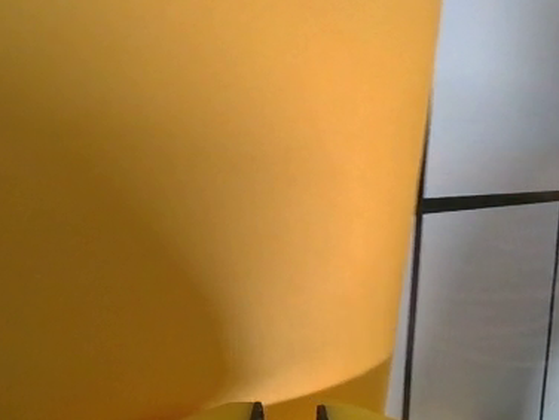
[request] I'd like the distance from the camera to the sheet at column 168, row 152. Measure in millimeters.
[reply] It's roughly 90 millimeters from the lens.
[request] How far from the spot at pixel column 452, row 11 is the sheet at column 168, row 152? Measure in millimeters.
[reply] About 93 millimeters apart.
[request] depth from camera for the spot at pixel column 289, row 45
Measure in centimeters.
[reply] The spot at pixel column 289, row 45 sits about 11 centimeters away.
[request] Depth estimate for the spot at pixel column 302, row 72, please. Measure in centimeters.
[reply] The depth is 11 centimeters.
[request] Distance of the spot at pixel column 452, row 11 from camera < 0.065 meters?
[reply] Nope.
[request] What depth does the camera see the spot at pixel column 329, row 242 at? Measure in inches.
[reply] Roughly 5 inches.
